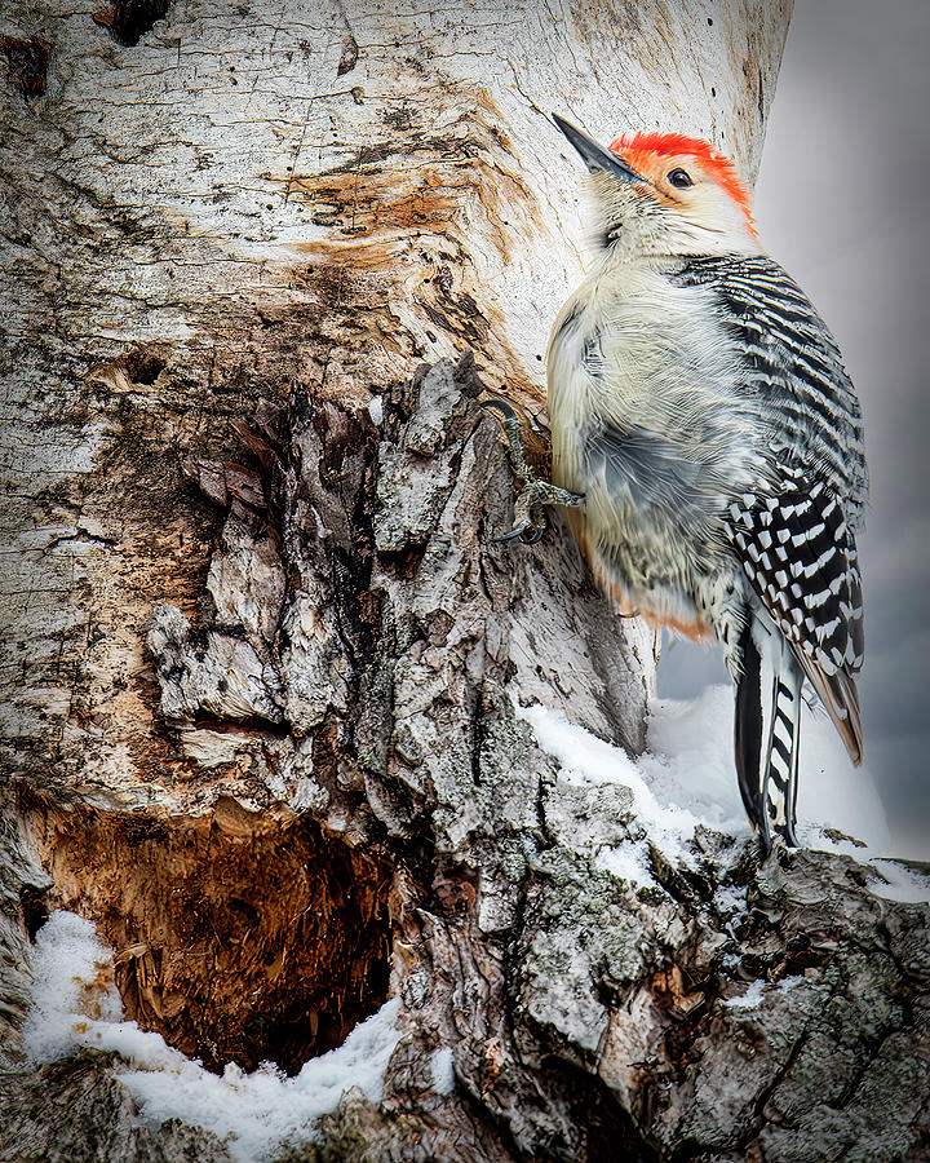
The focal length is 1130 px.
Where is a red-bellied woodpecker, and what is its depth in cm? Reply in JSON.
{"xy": [713, 447], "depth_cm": 31.6}
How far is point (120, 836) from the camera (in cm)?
27.0
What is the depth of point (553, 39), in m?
0.346
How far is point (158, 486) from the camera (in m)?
0.293
